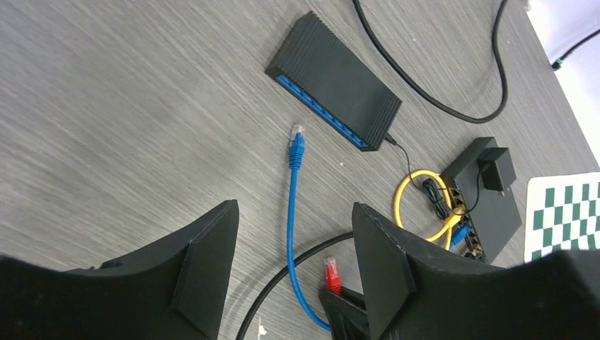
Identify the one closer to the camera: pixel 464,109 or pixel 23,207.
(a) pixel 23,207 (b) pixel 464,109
a
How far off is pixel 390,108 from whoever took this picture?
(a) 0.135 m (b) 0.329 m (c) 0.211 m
b
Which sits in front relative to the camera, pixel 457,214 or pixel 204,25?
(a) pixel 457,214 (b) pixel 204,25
b
